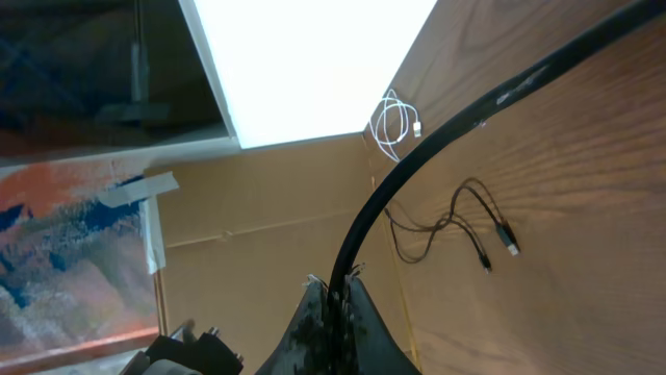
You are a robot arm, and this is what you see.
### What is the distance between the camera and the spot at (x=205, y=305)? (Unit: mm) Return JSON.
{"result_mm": 821}

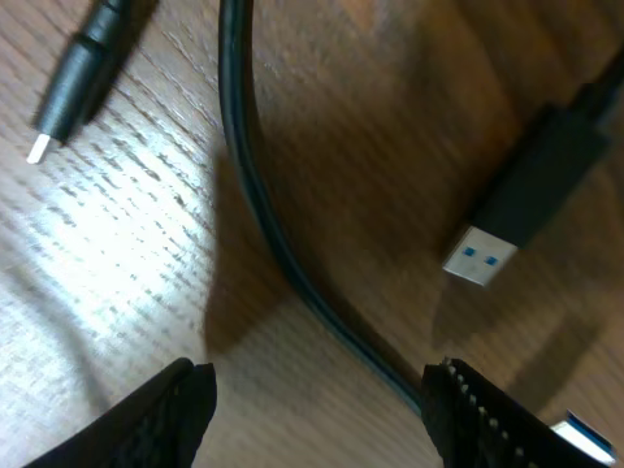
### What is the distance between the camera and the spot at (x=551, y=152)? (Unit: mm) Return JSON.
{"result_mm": 82}

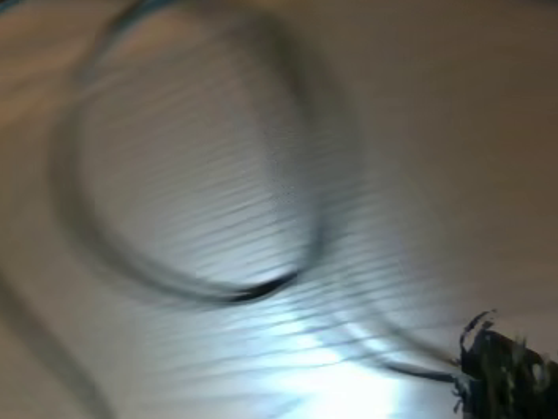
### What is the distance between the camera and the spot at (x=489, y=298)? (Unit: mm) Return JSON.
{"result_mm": 250}

